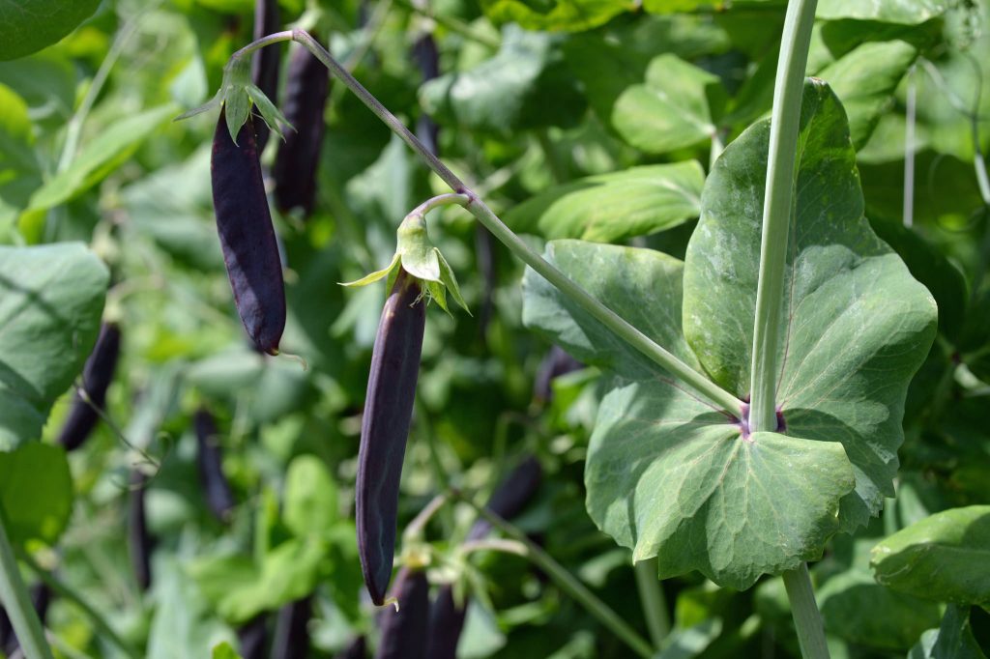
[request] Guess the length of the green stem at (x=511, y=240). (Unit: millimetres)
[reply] around 119 mm
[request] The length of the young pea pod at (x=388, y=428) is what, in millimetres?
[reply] About 66 mm.
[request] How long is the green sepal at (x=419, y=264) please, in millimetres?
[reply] It measures roughly 20 mm.
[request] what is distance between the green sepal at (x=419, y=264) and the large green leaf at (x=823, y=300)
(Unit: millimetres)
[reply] The distance is about 88 mm.
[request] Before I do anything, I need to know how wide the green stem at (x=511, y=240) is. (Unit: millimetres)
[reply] Best guess: 3 mm.
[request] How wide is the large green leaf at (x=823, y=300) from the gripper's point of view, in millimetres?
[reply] Maybe 49 mm.
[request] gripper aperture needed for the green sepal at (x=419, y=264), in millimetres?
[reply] It measures about 12 mm.
